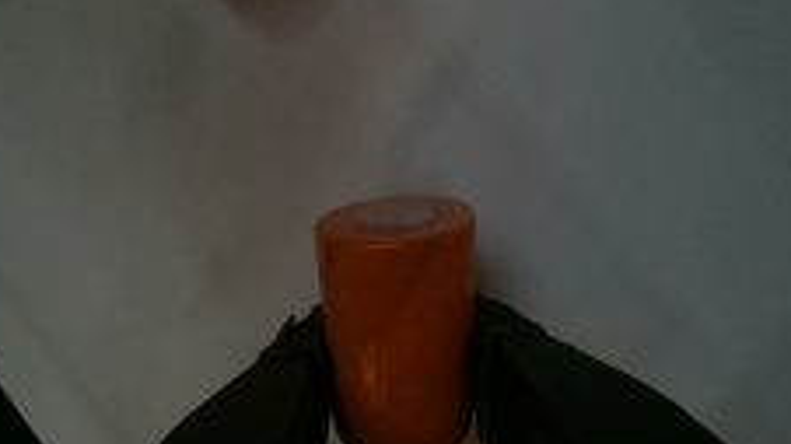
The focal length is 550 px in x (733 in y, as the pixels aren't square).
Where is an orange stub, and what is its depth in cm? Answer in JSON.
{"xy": [397, 274], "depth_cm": 10.1}
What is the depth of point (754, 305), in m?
0.132
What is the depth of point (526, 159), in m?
0.144
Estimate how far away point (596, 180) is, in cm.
13.9
